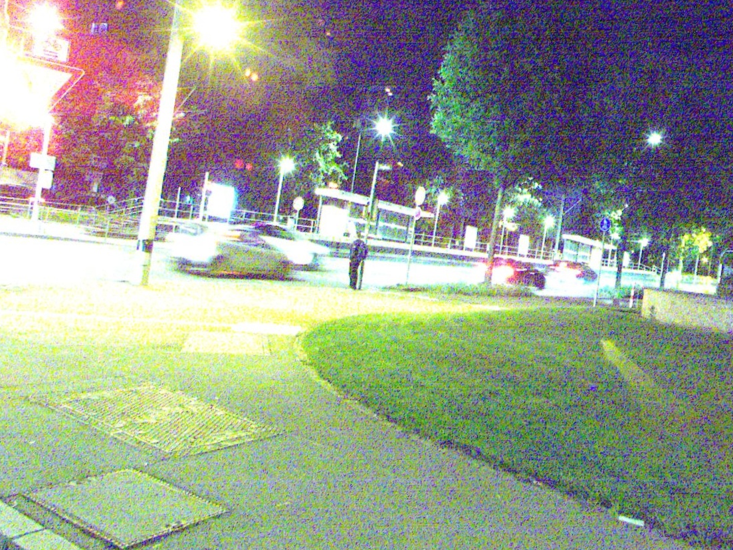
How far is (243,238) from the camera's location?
77.7 feet

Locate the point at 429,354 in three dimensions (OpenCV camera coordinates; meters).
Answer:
(0.71, 0.84, 7.24)

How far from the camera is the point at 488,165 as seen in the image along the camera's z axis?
23.8 metres

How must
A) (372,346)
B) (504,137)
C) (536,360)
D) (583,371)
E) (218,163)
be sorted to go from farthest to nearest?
1. (218,163)
2. (504,137)
3. (372,346)
4. (536,360)
5. (583,371)

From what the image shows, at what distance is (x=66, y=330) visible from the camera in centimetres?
837

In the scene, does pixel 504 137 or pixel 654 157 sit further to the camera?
pixel 654 157

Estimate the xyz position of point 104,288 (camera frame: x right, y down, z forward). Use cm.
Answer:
(-490, 23, 1354)

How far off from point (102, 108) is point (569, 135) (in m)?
36.2

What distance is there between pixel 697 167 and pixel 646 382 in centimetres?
3241

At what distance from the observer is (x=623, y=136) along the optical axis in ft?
118

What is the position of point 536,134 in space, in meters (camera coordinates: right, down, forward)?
(5.91, -4.72, 22.06)

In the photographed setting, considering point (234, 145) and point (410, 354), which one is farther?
point (234, 145)

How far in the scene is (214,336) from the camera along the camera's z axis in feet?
29.1

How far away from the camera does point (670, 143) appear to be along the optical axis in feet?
109

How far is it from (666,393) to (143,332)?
6164 mm

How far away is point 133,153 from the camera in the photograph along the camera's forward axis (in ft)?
167

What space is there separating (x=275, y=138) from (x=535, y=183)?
33901 mm

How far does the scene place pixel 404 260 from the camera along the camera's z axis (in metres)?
44.6

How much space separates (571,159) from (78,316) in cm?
1925

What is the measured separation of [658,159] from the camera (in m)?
32.2

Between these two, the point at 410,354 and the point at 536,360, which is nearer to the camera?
the point at 536,360

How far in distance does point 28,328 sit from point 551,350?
5.92m

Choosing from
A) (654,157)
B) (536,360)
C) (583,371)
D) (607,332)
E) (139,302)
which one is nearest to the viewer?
(583,371)
